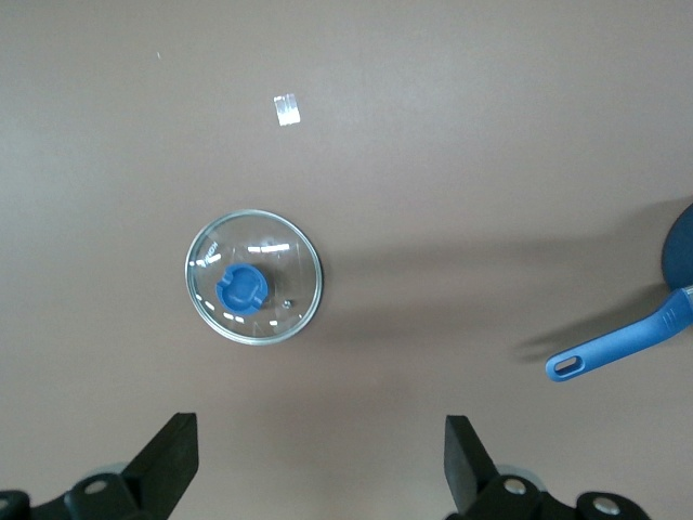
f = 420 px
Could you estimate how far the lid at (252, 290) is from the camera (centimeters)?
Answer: 47.8cm
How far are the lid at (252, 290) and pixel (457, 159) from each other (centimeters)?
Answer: 27.6cm
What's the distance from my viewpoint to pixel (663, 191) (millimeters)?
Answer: 465mm
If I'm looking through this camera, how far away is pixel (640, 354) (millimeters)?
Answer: 509mm
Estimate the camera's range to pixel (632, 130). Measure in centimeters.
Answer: 45.4cm
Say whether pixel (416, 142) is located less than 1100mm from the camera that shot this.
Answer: yes
